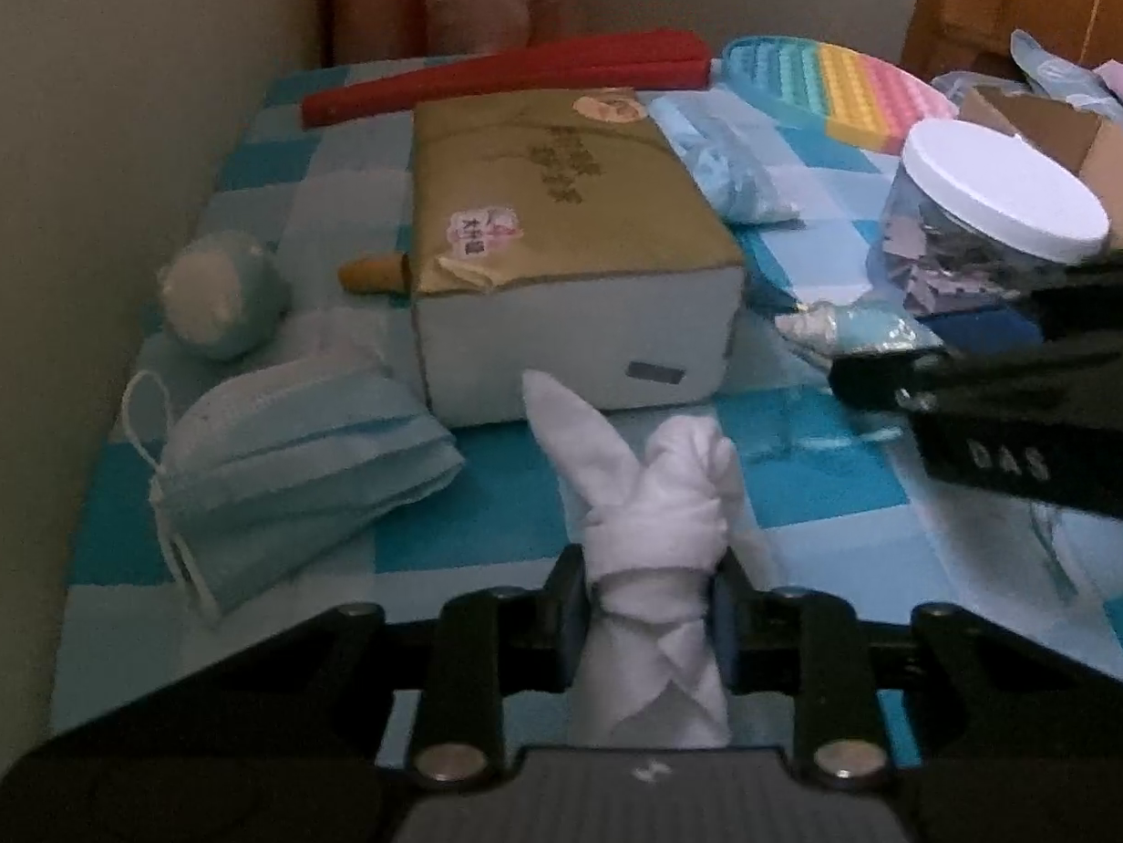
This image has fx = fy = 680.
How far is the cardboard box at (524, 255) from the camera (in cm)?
19.3
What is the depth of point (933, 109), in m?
0.468
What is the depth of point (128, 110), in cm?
19.3
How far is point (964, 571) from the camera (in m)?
0.191
